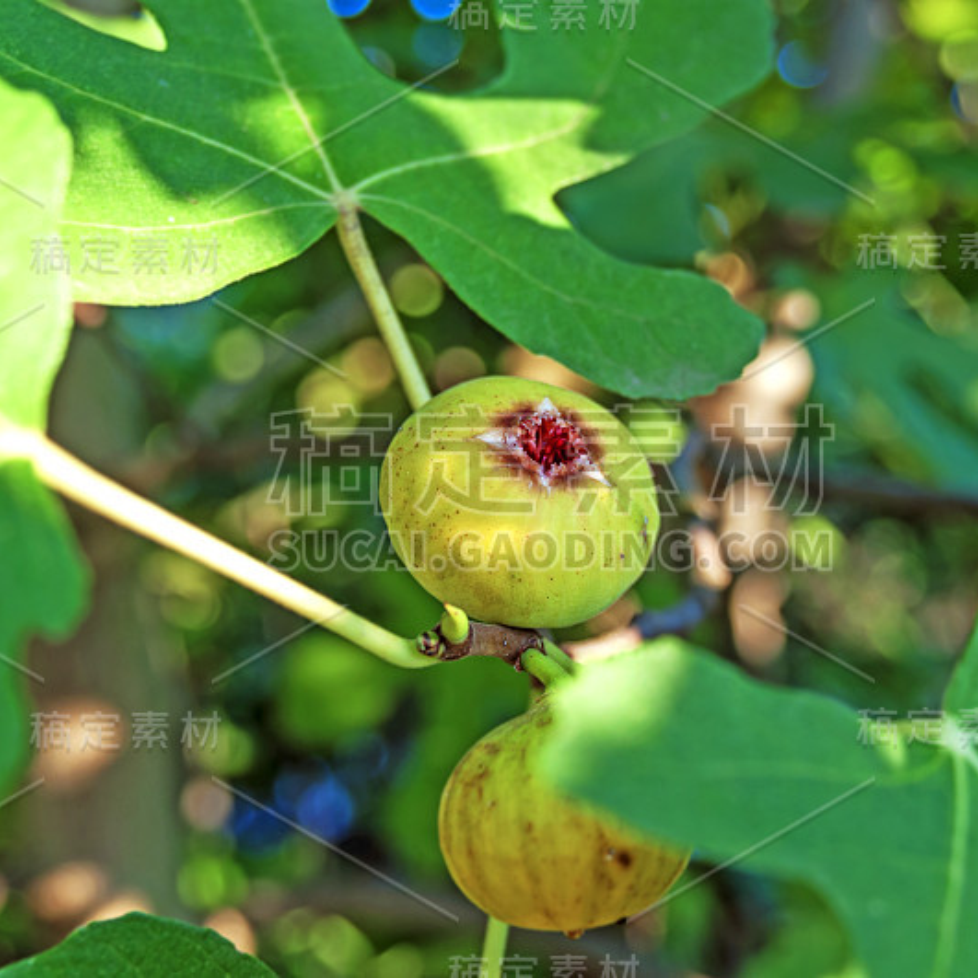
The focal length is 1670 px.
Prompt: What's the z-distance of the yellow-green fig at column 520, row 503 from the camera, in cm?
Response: 26.6 cm

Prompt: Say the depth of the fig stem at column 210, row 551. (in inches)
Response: 10.2 in

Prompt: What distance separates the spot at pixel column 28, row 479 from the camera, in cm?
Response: 26.4 cm

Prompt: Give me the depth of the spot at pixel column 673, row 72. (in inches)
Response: 13.5 in

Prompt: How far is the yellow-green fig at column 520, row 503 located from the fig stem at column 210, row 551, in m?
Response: 0.049 m

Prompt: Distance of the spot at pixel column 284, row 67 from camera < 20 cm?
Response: no

